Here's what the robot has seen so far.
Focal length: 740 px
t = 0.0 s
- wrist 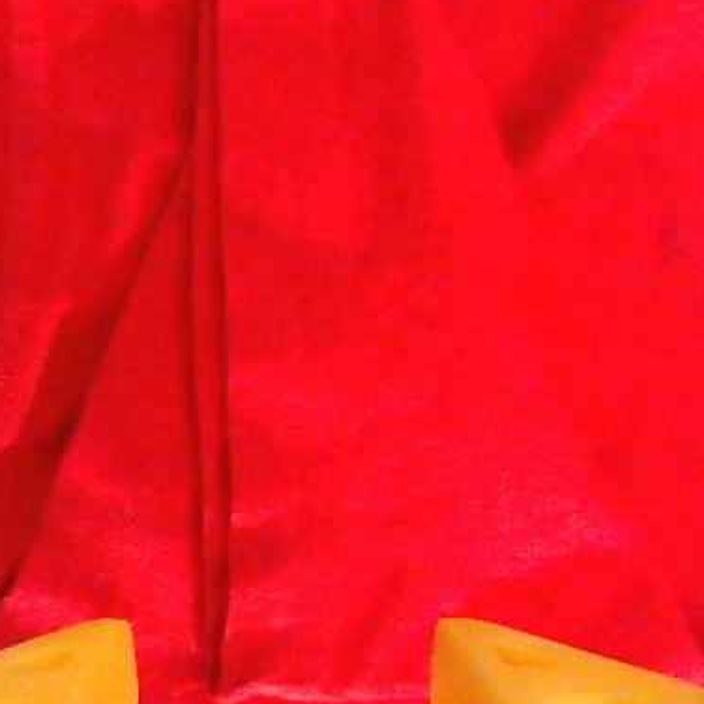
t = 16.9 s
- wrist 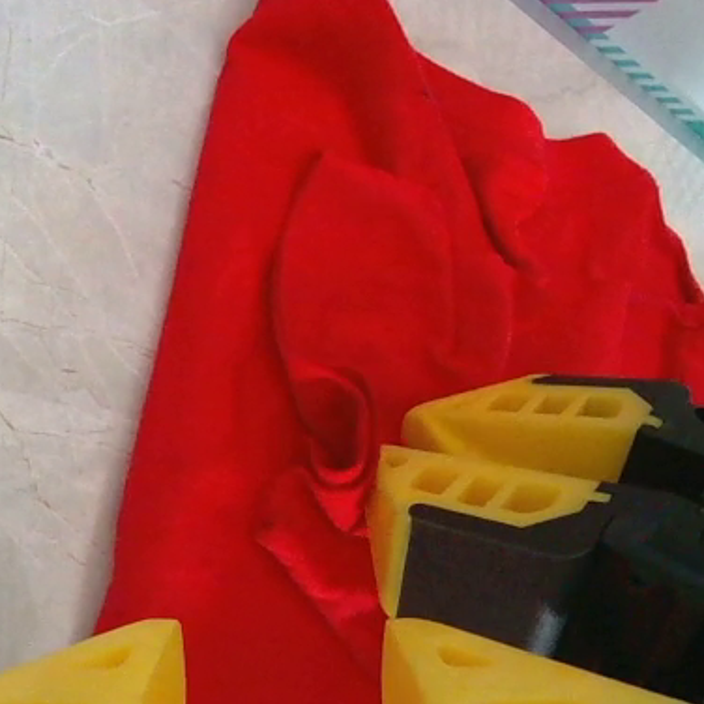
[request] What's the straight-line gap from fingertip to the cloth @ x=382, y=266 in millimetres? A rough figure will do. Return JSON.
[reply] {"result_mm": 138}
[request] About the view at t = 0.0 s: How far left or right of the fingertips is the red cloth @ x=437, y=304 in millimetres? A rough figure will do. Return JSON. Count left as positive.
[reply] {"left_mm": -31}
